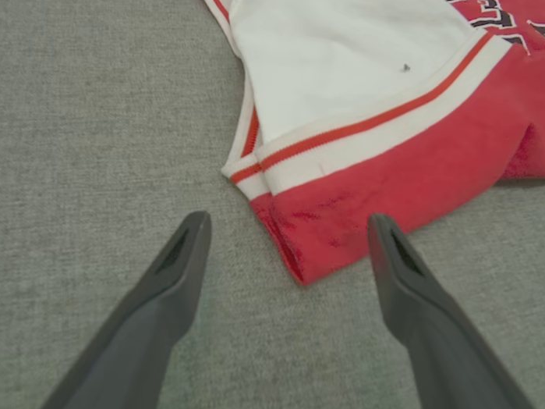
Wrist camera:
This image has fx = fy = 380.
Under 0.08 metres from the camera, pixel (330,193)?
no
What's the camera's distance to pixel (157,325)? Measure in m. Roughly is fine. Tell me briefly.
Seen from the camera, pixel (157,325) lies at a depth of 0.07 metres.
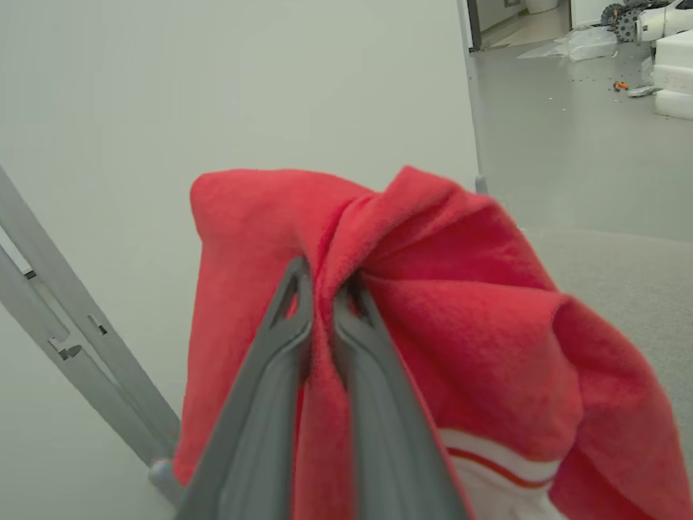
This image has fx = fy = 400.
Under 1.1 metres from the camera, pixel (61,344)?
yes
What's the camera's distance to pixel (133,361)? Measure in m. Roughly is fine. Tell me briefly.
Seen from the camera, pixel (133,361) lies at a depth of 0.54 metres.
